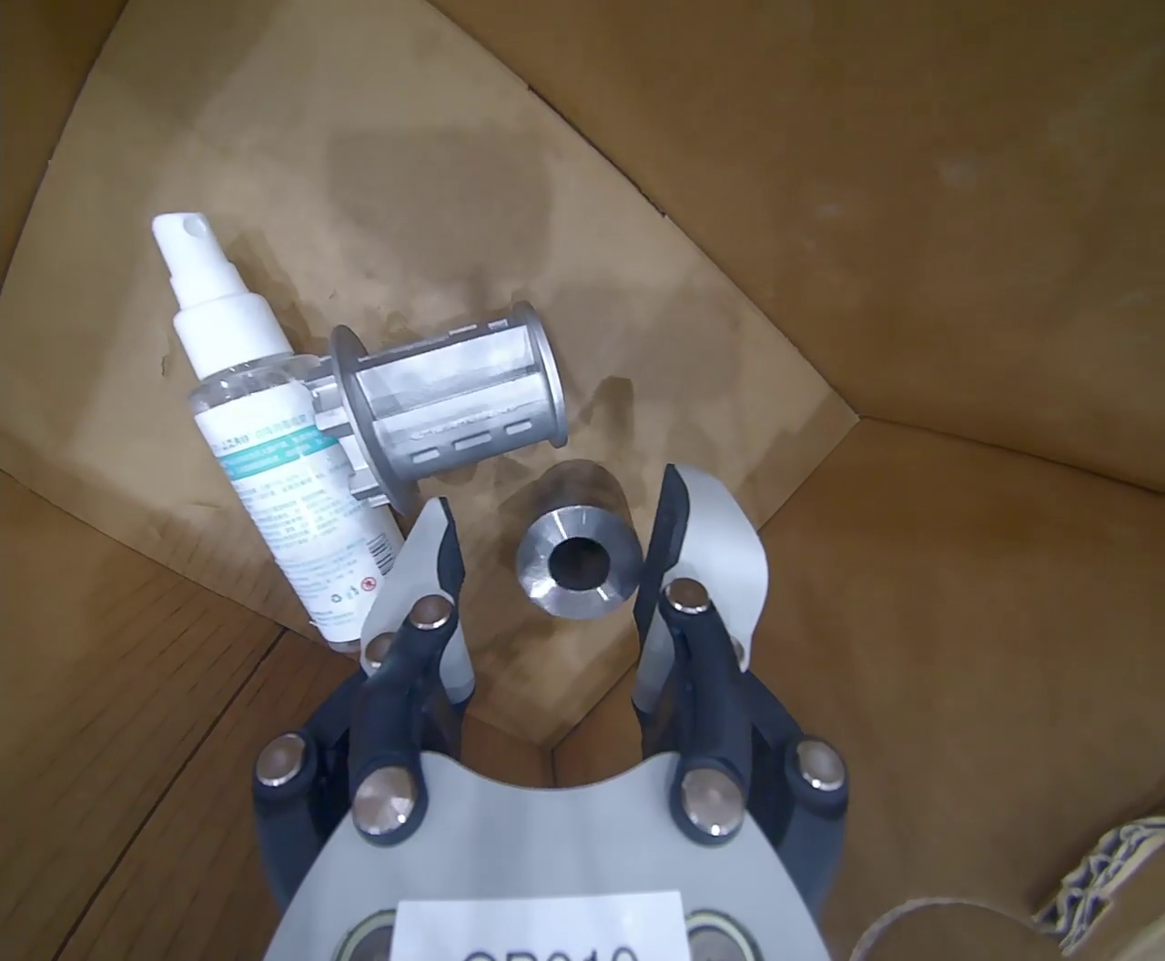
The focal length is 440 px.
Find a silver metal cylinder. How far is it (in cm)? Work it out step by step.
Position in the image: (467, 395)
Opposite edges: (321, 430), (559, 378)
Size in the image = √((559 - 321)² + (430 - 378)²) = 244 px
Real size ≈ 7.1 cm
Distance = focal length × real size / size in the image = 440 × 7.1 / 244 = 12.8 cm
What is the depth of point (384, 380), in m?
0.13
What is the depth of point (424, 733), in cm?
7.5
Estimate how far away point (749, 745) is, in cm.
6.8
